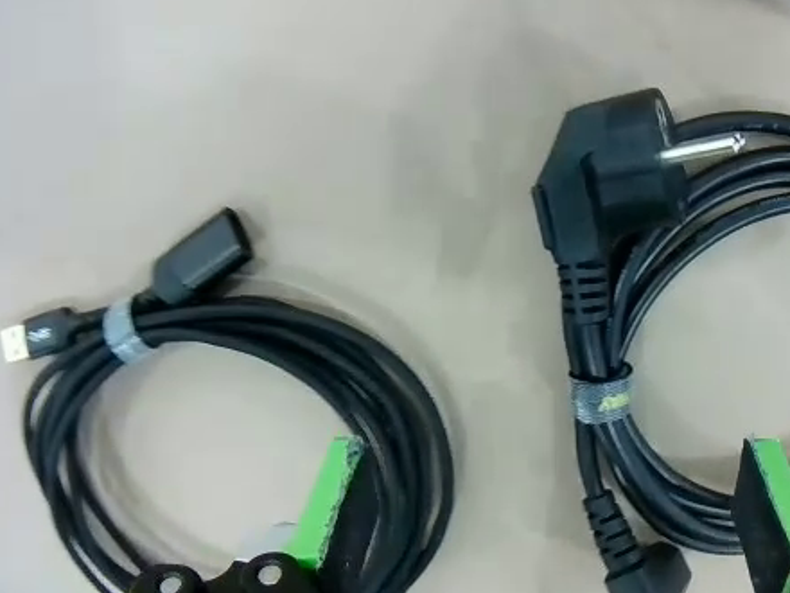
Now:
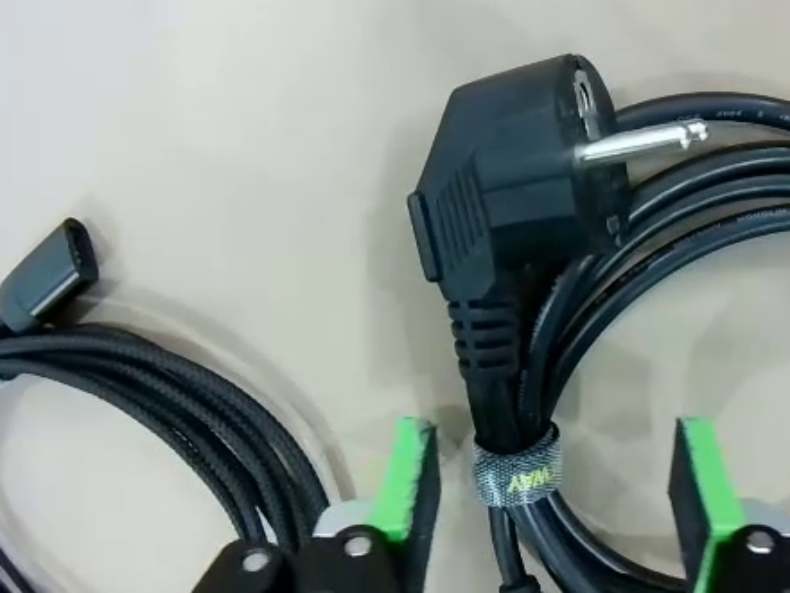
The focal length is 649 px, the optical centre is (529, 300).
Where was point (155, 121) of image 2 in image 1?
[306, 127]
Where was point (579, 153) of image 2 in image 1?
[663, 156]
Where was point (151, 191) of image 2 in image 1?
[302, 184]
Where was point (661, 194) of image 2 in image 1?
[709, 184]
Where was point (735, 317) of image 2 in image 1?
[758, 277]
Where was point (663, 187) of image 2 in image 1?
[709, 179]
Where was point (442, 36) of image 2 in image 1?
[543, 68]
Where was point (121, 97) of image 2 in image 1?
[274, 108]
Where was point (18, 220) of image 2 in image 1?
[167, 209]
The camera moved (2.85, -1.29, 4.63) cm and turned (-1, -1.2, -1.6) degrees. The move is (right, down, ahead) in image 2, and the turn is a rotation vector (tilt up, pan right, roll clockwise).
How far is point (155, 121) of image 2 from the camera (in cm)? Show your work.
Match in image 1: (306, 127)
Lens distortion: too large to triangulate
Depth ~ 13.2 cm
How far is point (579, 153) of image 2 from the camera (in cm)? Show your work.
Match in image 1: (663, 156)
Lens distortion: small
Corrected for the turn = (663, 156) rotated by (1, 1.2, 1.6) degrees = (682, 147)
Parallax in x = 682 - 579 = 103 px
Pixels from centre = 682 - 529 = 153 px
Depth = (focal length * move right - pixels from centre * move ahead) / parallax = (649 * 2.85 - 153 * 4.63) / 103 = (1849.65 - 708.39) / 103 = 1141.26 / 103 = 11.1 cm
